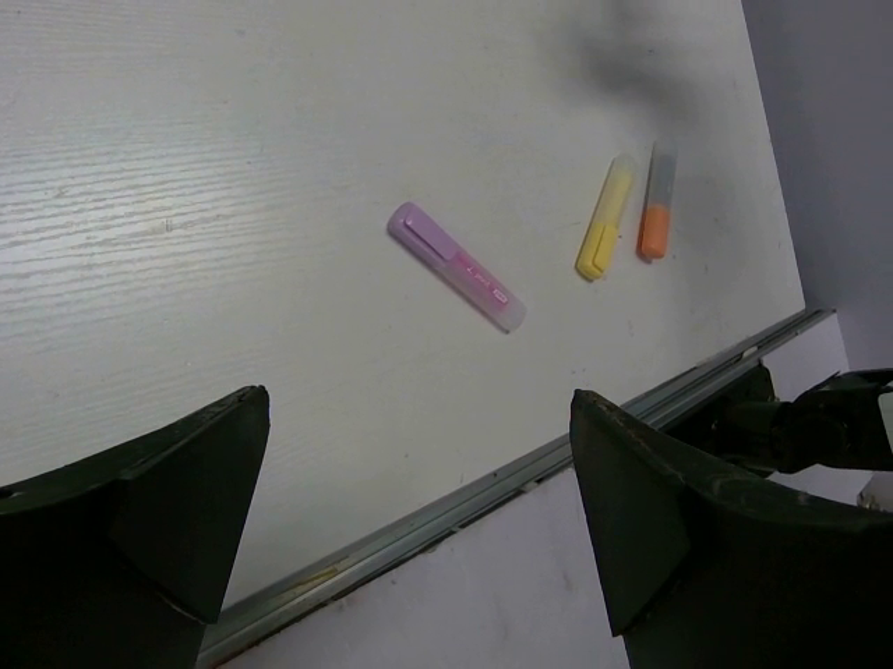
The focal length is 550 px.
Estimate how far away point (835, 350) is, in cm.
65.8
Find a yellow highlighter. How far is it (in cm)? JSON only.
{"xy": [593, 261], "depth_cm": 43.2}
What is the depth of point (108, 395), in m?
0.265
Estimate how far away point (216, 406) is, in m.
0.127
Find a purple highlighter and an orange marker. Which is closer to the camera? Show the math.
Purple highlighter: pixel (413, 229), depth ≈ 34.4 cm
Orange marker: pixel (656, 219), depth ≈ 47.5 cm
Compare the depths: 34.4 < 47.5
Answer: purple highlighter
